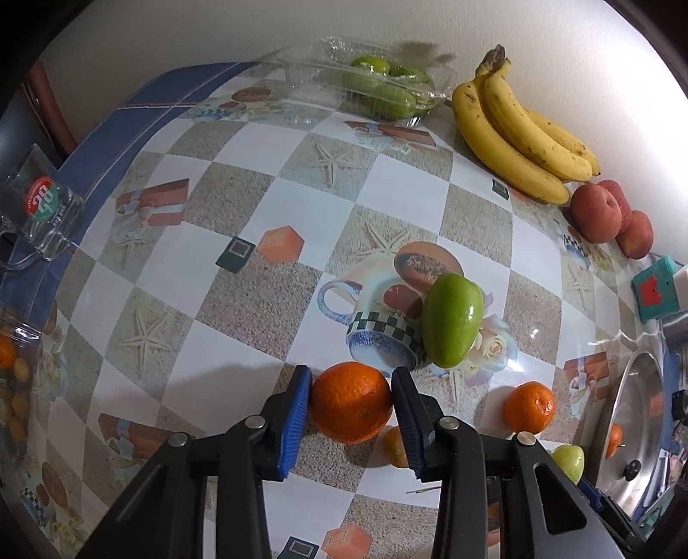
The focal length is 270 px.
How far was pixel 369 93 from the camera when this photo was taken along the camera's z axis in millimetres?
207

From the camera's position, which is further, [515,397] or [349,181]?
[349,181]

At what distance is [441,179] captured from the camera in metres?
0.204

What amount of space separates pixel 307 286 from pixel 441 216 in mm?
118

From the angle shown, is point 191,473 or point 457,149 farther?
point 457,149

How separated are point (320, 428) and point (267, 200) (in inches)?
6.25

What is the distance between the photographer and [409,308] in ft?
0.552

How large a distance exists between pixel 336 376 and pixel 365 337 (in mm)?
50

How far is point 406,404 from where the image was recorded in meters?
0.087

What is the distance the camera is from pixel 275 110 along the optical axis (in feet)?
0.720

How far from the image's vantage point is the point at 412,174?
20.2 cm

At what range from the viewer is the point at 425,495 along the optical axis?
0.426 ft

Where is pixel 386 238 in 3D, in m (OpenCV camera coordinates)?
(0.027, -0.045, 0.181)

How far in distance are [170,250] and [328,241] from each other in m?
0.121

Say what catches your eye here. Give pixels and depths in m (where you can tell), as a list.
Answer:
- glass mug (38, 211)
- orange (351, 402): 0.105 m

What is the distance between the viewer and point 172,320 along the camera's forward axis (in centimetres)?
14.8

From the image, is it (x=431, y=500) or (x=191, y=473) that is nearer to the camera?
(x=191, y=473)

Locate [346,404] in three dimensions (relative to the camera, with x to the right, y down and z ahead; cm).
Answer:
(-0.1, 4.3, 10.5)
